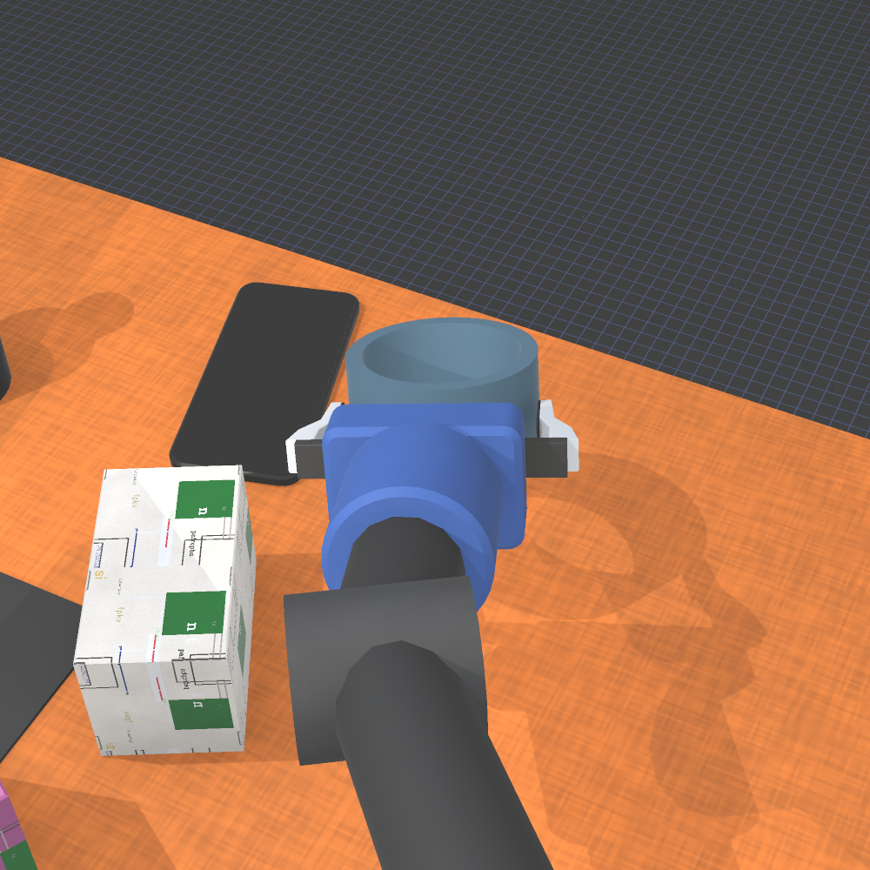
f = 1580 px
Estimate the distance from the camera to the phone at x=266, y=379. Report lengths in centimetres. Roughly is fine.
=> about 92 centimetres
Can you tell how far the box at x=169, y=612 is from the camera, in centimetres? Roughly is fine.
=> about 72 centimetres
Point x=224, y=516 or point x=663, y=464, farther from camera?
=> point x=663, y=464
